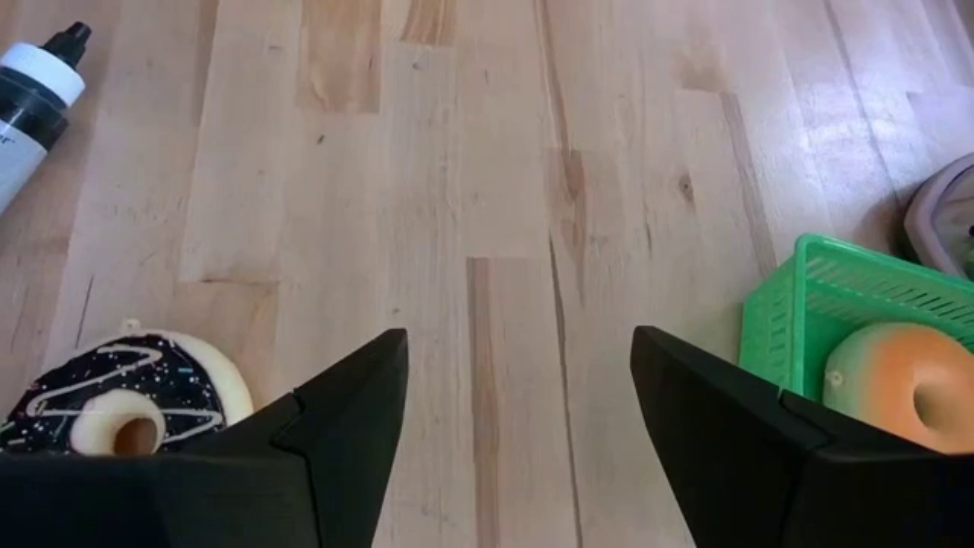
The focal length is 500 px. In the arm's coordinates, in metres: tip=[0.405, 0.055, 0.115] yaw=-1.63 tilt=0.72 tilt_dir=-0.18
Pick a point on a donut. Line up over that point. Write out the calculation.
Donut: pixel (898, 385)
Spot straight below the gripper: (480, 404)
Offset right in the image ≈ 0.194 m
Offset up in the image ≈ 0.007 m
Image right, in the arm's axes = (cos(yaw), sin(yaw)) = (cos(-1.63), sin(-1.63)) = (-0.059, -0.998)
Image up, in the arm's axes = (-sin(yaw), cos(yaw)) = (0.998, -0.059)
Move = offset right × image right + offset up × image up = 0.194 × (-0.059, -0.998) + 0.007 × (0.998, -0.059) = (-0.004, -0.194) m
Target = tip + move = (0.405, 0.055) + (-0.004, -0.194) = (0.401, -0.139) m
Distance to move = √((-0.004)² + (-0.194)²) = 0.194 m
Lined up to begin with (within 0.02 m)? 0.194 ≥ 0.02, so no
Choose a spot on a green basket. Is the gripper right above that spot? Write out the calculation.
Green basket: pixel (843, 288)
Spot straight below the gripper: (480, 404)
Offset right in the image ≈ 0.174 m
Offset up in the image ≈ 0.053 m
Image right, in the arm's axes = (cos(yaw), sin(yaw)) = (cos(-1.63), sin(-1.63)) = (-0.059, -0.998)
Image up, in the arm's axes = (-sin(yaw), cos(yaw)) = (0.998, -0.059)
Move = offset right × image right + offset up × image up = 0.174 × (-0.059, -0.998) + 0.053 × (0.998, -0.059) = (0.043, -0.177) m
Target = tip + move = (0.405, 0.055) + (0.043, -0.177) = (0.448, -0.122) m
Distance to move = √(0.043² + (-0.177)²) = 0.182 m
Lined up (within 0.02 m)? 0.182 ≥ 0.02, so no
